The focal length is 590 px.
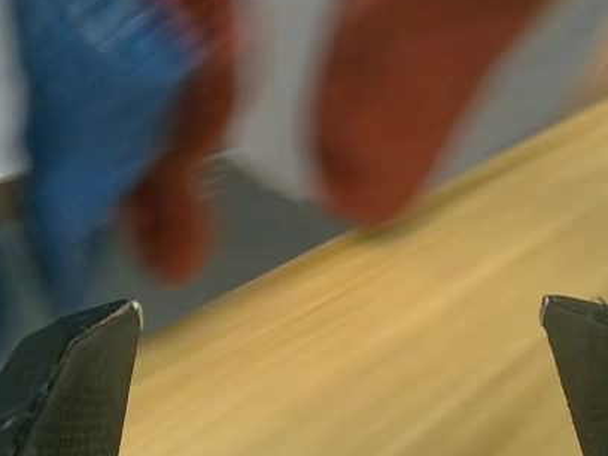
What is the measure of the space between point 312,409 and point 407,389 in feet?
0.130

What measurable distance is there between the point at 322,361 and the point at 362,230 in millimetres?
75

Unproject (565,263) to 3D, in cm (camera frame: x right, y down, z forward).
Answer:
(12.7, 1.7, 28.1)

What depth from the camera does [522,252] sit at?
0.926 feet

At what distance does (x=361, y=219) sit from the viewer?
285 millimetres

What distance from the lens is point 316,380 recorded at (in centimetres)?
22.3

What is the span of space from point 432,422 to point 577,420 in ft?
0.440

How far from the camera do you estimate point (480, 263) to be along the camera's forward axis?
27.4 centimetres

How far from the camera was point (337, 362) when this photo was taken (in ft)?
0.755

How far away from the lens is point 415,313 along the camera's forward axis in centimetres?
25.2

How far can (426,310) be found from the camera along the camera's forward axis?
0.253 metres

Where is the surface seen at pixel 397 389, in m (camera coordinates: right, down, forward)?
(0.037, 0.063, 0.225)

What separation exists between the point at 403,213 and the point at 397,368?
0.281 ft

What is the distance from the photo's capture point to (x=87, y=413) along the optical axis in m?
0.074

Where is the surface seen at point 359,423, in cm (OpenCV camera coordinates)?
(2.1, 7.3, 21.3)

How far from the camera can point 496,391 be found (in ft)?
0.759

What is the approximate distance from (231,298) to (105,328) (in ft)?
0.531

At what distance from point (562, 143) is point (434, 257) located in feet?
0.426
